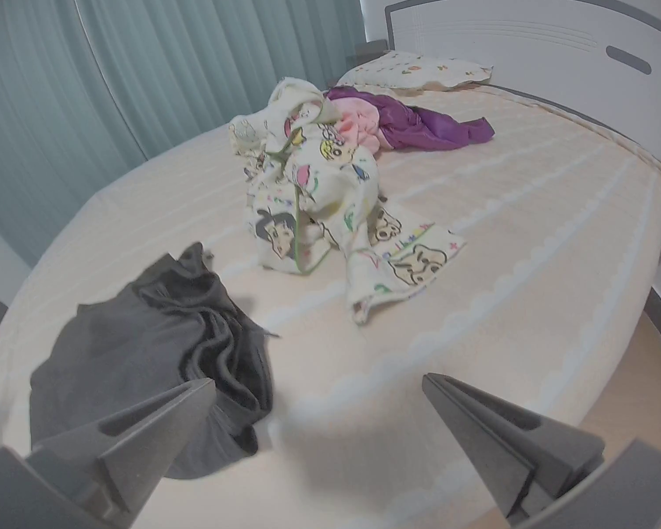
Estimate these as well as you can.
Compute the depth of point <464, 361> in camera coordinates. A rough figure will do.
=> 13 centimeters
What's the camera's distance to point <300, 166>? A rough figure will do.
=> 21 centimeters
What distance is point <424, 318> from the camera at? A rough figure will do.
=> 16 centimeters
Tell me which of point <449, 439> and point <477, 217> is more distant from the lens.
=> point <477, 217>
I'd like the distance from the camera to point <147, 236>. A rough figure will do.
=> 32 centimeters
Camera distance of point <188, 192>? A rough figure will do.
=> 41 centimeters
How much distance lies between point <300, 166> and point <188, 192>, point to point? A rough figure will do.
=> 33 centimeters
